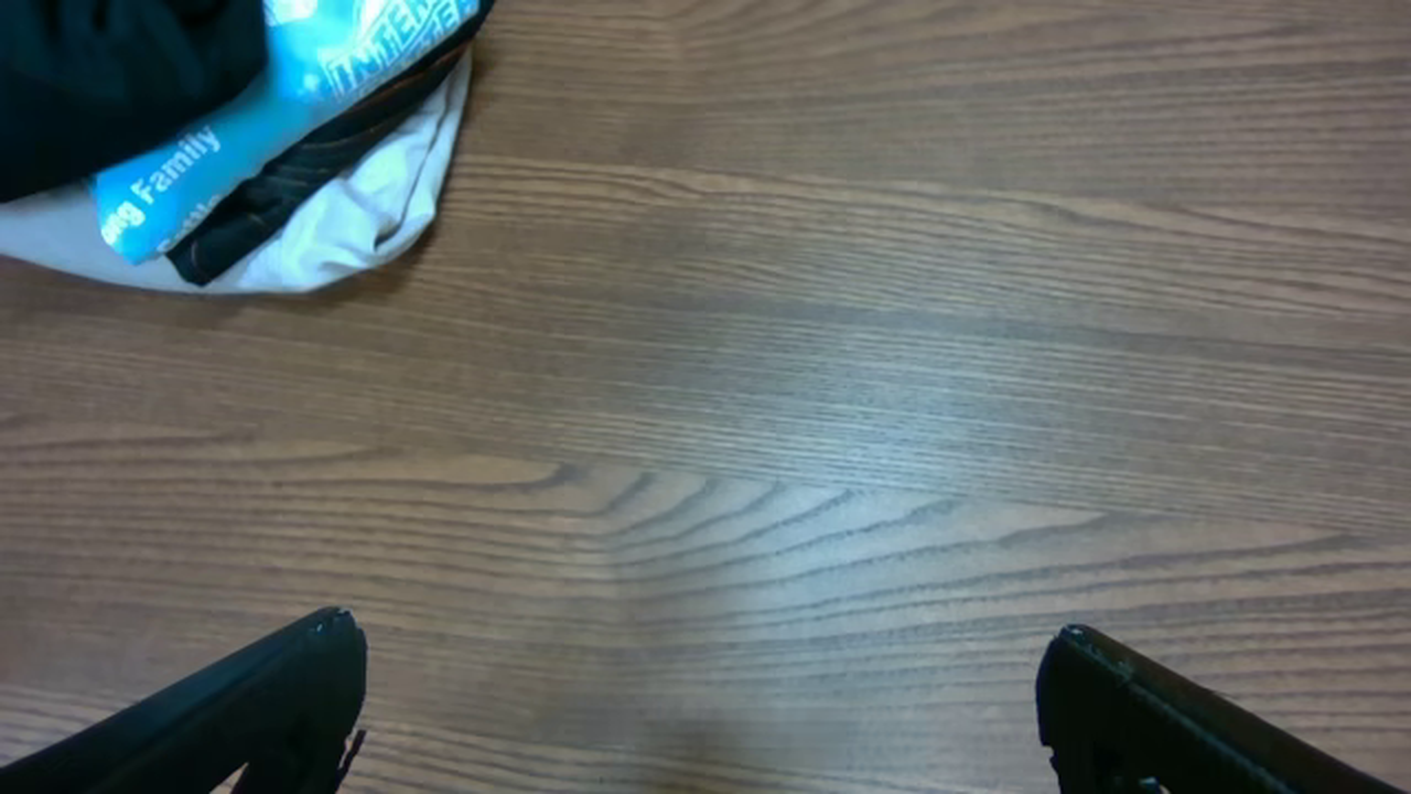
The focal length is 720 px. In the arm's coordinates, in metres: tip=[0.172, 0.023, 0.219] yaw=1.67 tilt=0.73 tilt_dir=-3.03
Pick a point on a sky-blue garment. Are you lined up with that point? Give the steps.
Sky-blue garment: pixel (345, 43)
Spot straight below the gripper: (706, 618)
Gap right in the image ~ -0.151 m
Gap up in the image ~ 0.223 m
Image right, in the arm's axes = (cos(yaw), sin(yaw)) = (cos(1.67), sin(1.67)) = (-0.099, 0.995)
Image up, in the arm's axes = (-sin(yaw), cos(yaw)) = (-0.995, -0.099)
Move = gap right * image right + gap up * image up = -0.151 * (-0.099, 0.995) + 0.223 * (-0.995, -0.099) = (-0.207, -0.172) m
New position = tip + move = (0.172, 0.023) + (-0.207, -0.172) = (-0.035, -0.149) m
Length of the move = sqrt((-0.207)**2 + (-0.172)**2) = 0.269 m
Lined up (within 0.02 m)? 0.269 >= 0.02, so no
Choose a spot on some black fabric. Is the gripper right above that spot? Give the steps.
Black fabric: pixel (120, 67)
Spot straight below the gripper: (706, 618)
Gap right in the image ~ -0.194 m
Gap up in the image ~ 0.171 m
Image right, in the arm's axes = (cos(yaw), sin(yaw)) = (cos(1.67), sin(1.67)) = (-0.099, 0.995)
Image up, in the arm's axes = (-sin(yaw), cos(yaw)) = (-0.995, -0.099)
Move = gap right * image right + gap up * image up = -0.194 * (-0.099, 0.995) + 0.171 * (-0.995, -0.099) = (-0.151, -0.210) m
New position = tip + move = (0.172, 0.023) + (-0.151, -0.210) = (0.021, -0.187) m
Length of the move = sqrt((-0.151)**2 + (-0.210)**2) = 0.259 m
Lined up (within 0.02 m)? 0.259 >= 0.02, so no
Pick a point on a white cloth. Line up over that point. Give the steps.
White cloth: pixel (360, 221)
Spot straight below the gripper: (706, 618)
Gap right in the image ~ -0.159 m
Gap up in the image ~ 0.170 m
Image right, in the arm's axes = (cos(yaw), sin(yaw)) = (cos(1.67), sin(1.67)) = (-0.099, 0.995)
Image up, in the arm's axes = (-sin(yaw), cos(yaw)) = (-0.995, -0.099)
Move = gap right * image right + gap up * image up = -0.159 * (-0.099, 0.995) + 0.170 * (-0.995, -0.099) = (-0.153, -0.175) m
New position = tip + move = (0.172, 0.023) + (-0.153, -0.175) = (0.019, -0.152) m
Length of the move = sqrt((-0.153)**2 + (-0.175)**2) = 0.232 m
Lined up before the move (within 0.02 m)? 0.232 >= 0.02, so no
